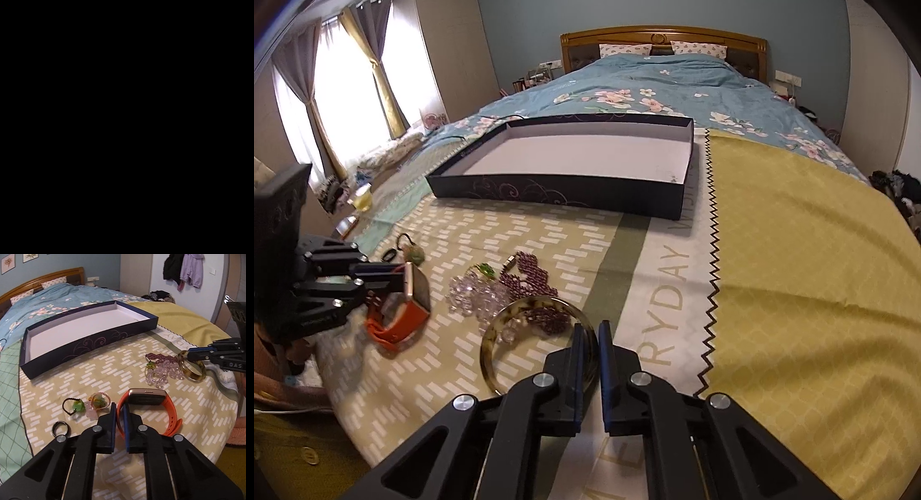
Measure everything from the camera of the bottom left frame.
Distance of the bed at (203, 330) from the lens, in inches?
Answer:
Approximately 11.6 in.
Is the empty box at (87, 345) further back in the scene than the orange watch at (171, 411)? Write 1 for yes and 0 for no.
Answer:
1
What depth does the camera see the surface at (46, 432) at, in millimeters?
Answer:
Approximately 102 mm.
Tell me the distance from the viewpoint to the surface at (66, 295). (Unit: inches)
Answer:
Approximately 38.9 in.
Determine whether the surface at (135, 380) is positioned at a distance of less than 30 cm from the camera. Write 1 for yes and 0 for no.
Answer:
1
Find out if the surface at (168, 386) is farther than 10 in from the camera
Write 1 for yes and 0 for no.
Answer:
0
